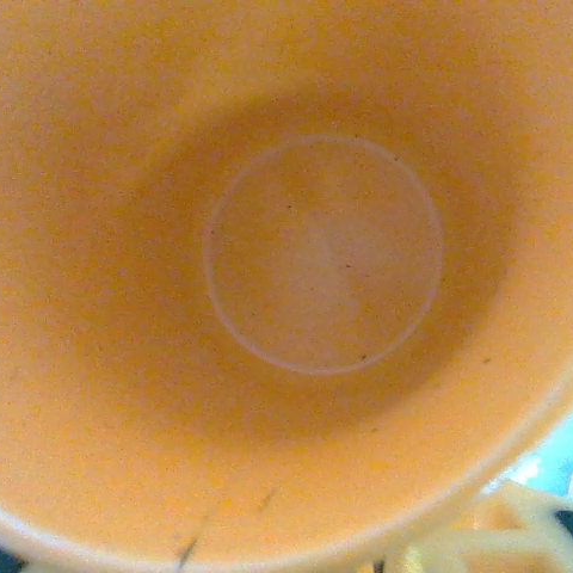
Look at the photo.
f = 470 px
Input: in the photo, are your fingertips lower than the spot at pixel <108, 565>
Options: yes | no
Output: no
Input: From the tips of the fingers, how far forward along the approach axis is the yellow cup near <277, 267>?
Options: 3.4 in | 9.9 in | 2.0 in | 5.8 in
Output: 2.0 in
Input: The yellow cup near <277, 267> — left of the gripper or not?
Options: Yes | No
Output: Yes
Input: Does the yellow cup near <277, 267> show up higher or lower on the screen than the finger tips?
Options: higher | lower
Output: higher
